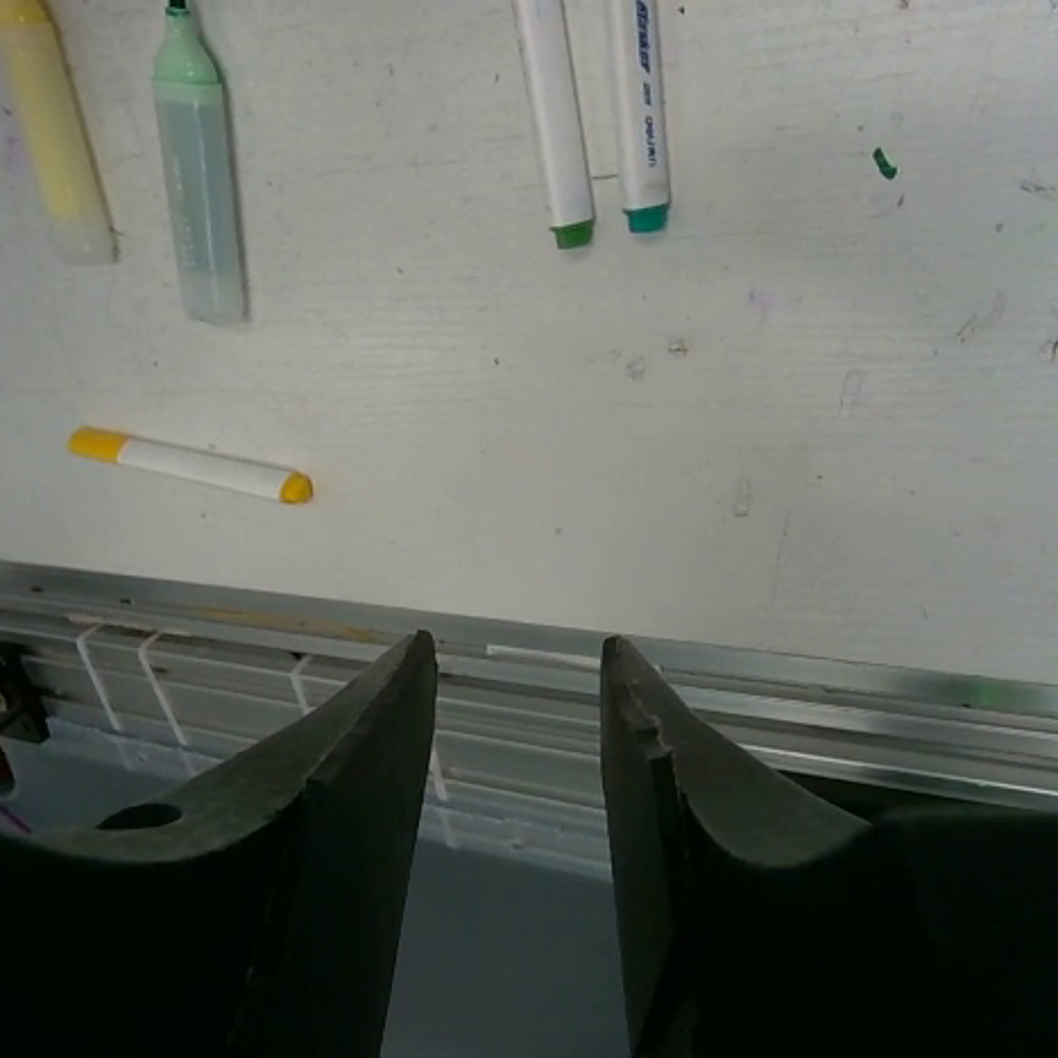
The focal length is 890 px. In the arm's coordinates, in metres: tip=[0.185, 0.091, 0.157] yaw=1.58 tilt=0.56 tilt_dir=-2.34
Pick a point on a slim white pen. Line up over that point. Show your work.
Slim white pen: at (576, 191)
Where the gripper would land: (733, 398)
Error right in the picture ≈ -0.049 m
Error up in the picture ≈ 0.056 m
Picture right, in the arm's axes = (cos(yaw), sin(yaw)) = (cos(1.58), sin(1.58)) = (-0.009, 1.000)
Picture up, in the arm's axes = (-sin(yaw), cos(yaw)) = (-1.000, -0.009)
Move = error right × picture right + error up × picture up = -0.049 × (-0.009, 1.000) + 0.056 × (-1.000, -0.009) = (-0.056, -0.050) m
Goal = tip + move = (0.185, 0.091) + (-0.056, -0.050) = (0.129, 0.041) m
Length of the move = √((-0.056)² + (-0.050)²) = 0.075 m
Already lined up (within 0.02 m)? 0.075 ≥ 0.02, so no
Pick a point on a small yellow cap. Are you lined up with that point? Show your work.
Small yellow cap: at (297, 485)
Where the gripper would land: (733, 398)
Error right in the picture ≈ -0.167 m
Error up in the picture ≈ -0.058 m
Picture right, in the arm's axes = (cos(yaw), sin(yaw)) = (cos(1.58), sin(1.58)) = (-0.009, 1.000)
Picture up, in the arm's axes = (-sin(yaw), cos(yaw)) = (-1.000, -0.009)
Move = error right × picture right + error up × picture up = -0.167 × (-0.009, 1.000) + (-0.058) × (-1.000, -0.009) = (0.060, -0.166) m
Goal = tip + move = (0.185, 0.091) + (0.060, -0.166) = (0.245, -0.075) m
Length of the move = √(0.060² + (-0.166)²) = 0.177 m
Lined up (within 0.02 m)? 0.177 ≥ 0.02, so no
